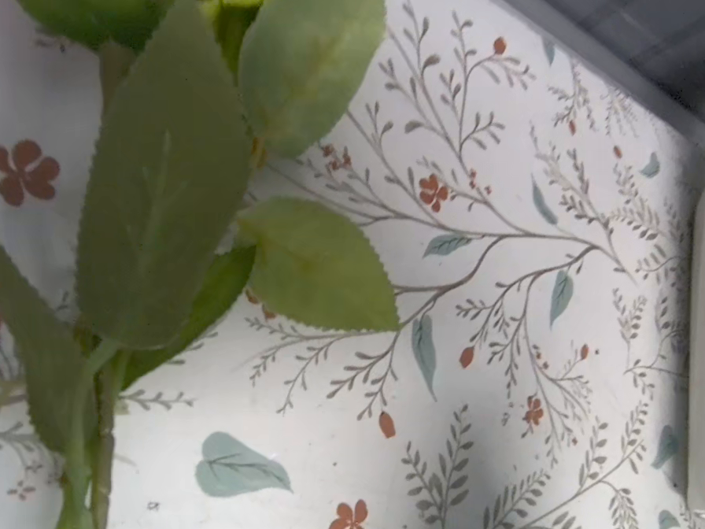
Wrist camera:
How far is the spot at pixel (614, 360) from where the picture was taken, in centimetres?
about 28.2 cm
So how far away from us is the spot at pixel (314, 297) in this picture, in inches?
about 6.2 in
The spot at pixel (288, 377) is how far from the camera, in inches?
about 7.1 in
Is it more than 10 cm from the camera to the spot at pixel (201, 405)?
yes
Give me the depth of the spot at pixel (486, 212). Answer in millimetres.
about 249 mm
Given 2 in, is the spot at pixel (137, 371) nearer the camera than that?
no
